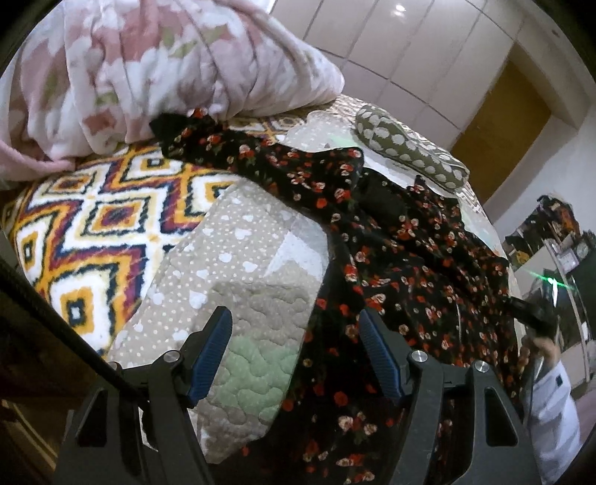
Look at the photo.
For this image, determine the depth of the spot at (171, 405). 49 mm
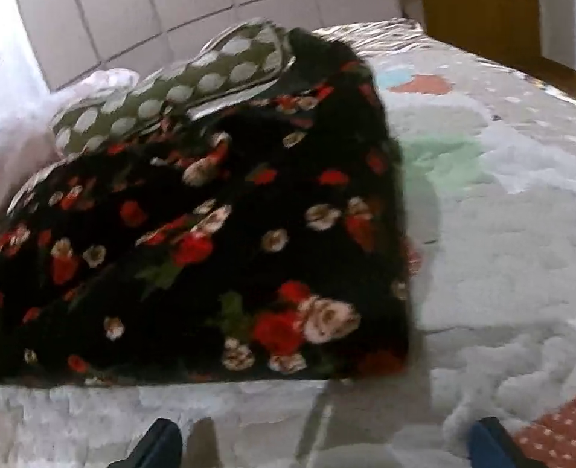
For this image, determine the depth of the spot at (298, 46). 261 mm
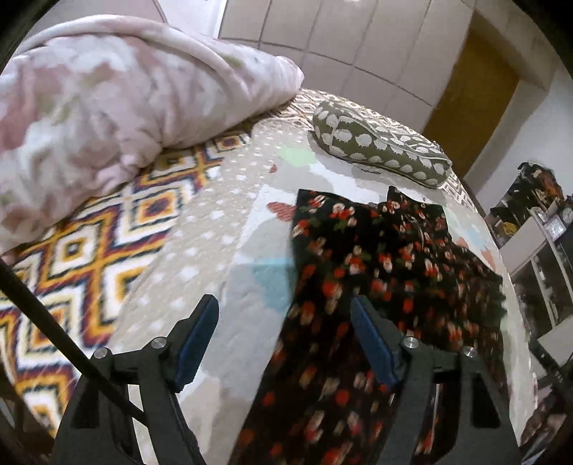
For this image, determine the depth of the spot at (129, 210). 262 mm
